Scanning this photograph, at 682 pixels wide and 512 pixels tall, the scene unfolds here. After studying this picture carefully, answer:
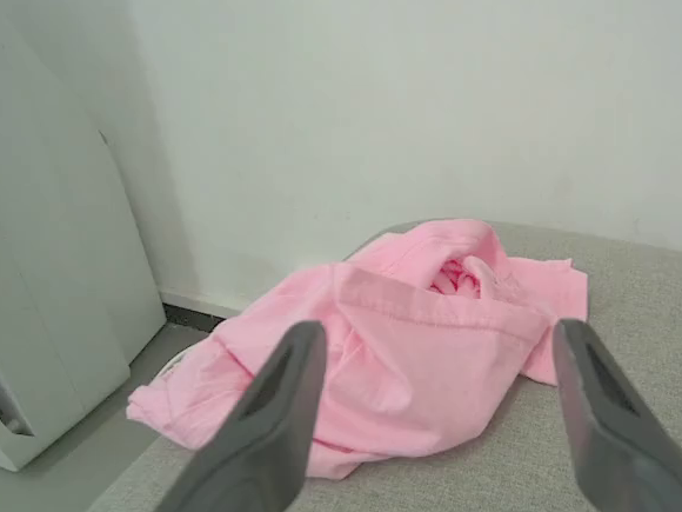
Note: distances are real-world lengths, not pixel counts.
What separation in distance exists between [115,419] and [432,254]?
764mm

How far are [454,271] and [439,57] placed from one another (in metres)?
0.381

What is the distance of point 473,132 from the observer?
2.143 feet

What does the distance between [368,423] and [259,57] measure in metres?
0.588

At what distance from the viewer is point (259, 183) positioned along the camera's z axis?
0.864 m

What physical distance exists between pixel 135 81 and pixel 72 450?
0.526m

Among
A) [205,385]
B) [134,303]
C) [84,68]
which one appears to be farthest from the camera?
[134,303]

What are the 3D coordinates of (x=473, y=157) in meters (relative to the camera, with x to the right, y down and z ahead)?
(0.153, -0.116, 0.668)

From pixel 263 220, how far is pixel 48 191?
26.6cm

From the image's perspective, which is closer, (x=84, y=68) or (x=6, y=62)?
(x=6, y=62)

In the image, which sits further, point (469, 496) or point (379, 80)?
point (379, 80)

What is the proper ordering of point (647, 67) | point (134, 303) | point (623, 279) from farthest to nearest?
1. point (134, 303)
2. point (647, 67)
3. point (623, 279)

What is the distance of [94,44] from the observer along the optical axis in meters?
0.886

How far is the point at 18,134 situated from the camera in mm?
742

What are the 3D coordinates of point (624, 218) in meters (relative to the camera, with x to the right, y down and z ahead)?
(0.314, -0.042, 0.606)

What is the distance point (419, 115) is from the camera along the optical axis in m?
0.680

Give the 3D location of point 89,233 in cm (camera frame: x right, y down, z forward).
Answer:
(-34.9, -3.1, 90.4)

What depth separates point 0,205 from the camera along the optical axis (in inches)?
29.11

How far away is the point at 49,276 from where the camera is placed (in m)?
0.819

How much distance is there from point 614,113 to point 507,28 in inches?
5.57

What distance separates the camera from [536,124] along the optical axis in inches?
23.97

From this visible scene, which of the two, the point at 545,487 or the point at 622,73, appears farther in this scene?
the point at 622,73

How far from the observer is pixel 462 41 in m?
0.609
